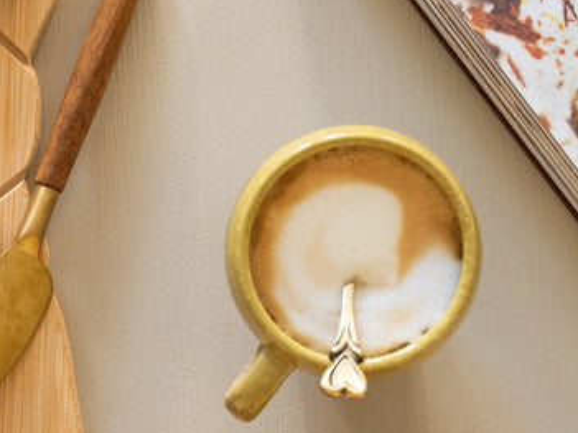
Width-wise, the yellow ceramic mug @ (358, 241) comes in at 8.1 cm.
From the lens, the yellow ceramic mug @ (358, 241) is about 59.6 cm away.
